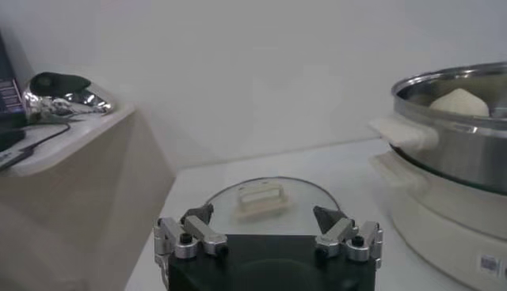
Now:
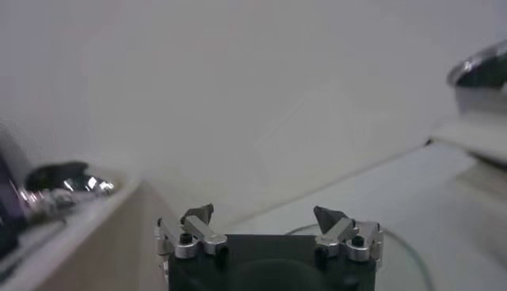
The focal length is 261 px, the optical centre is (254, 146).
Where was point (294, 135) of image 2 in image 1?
[276, 102]
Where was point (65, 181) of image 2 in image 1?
[68, 94]
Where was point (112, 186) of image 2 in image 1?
[110, 106]
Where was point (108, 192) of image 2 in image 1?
[104, 110]
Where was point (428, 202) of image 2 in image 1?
[362, 177]
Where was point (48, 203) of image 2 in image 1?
[48, 107]
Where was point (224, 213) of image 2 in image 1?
[201, 154]
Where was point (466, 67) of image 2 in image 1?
[409, 82]
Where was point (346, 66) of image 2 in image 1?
[335, 54]
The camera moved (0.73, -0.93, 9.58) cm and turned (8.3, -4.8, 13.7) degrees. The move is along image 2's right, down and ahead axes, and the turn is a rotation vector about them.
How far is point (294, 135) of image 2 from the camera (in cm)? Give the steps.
Match in image 1: (276, 102)
Lens distortion: small
With the camera's turn undone = (276, 102) rotated by (-8.3, 4.8, -13.7) degrees = (291, 133)
Disparity in x = 291 - 294 = -3 px, too small to triangulate
Depth: about 58.6 cm
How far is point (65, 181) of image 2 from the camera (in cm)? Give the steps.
Match in image 1: (68, 94)
Lens distortion: small
With the camera's turn undone = (68, 94) rotated by (-8.3, 4.8, -13.7) degrees = (98, 174)
Disparity in x = 98 - 65 = 33 px
Pixels from centre = 98 - 254 = -156 px
Depth = (focal length * move right - pixels from centre * move ahead) / disparity = (261 * 0.73 - (-156) * 9.58) / 33 = (190.53 - (-1494.48)) / 33 = 1685.01 / 33 = 51.1 cm
